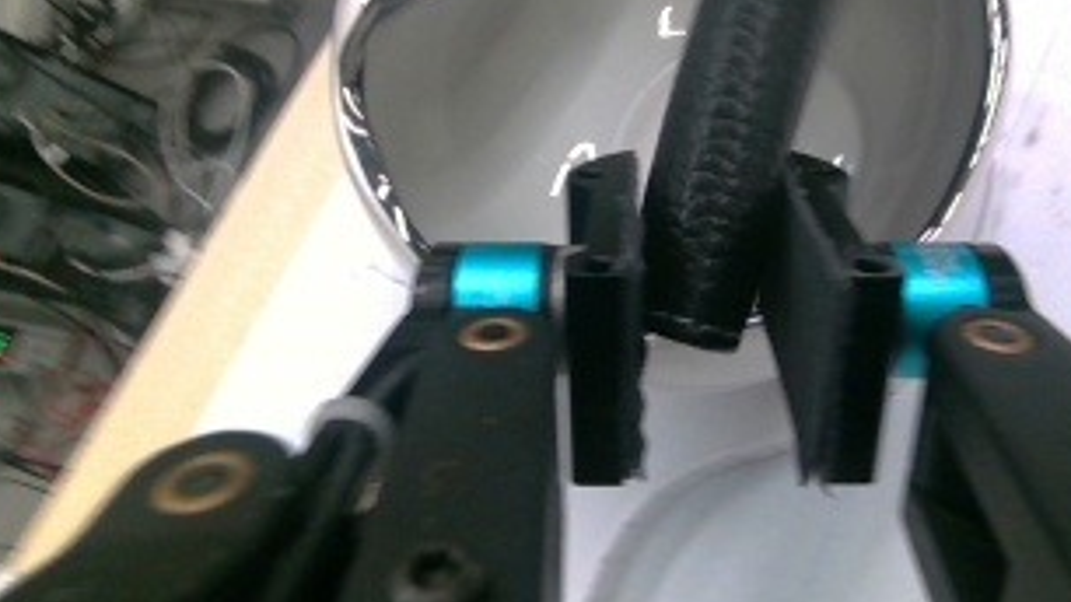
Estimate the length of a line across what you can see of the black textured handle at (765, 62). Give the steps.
Real span ≈ 1.8 cm
Edges: (688, 42), (810, 74)
Span in the image = sqrt((810 - 688)^2 + (74 - 42)^2) = 126 px
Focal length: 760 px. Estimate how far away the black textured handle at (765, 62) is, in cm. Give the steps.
Depth = focal length * real span / span in the image = 760 * 1.8 / 126 = 10.9 cm
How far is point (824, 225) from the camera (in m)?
0.091
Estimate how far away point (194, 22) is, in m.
1.469
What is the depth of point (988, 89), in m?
0.133
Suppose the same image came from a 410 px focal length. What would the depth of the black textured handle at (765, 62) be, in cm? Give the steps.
Depth = focal length * real span / span in the image = 410 * 1.8 / 126 = 5.9 cm
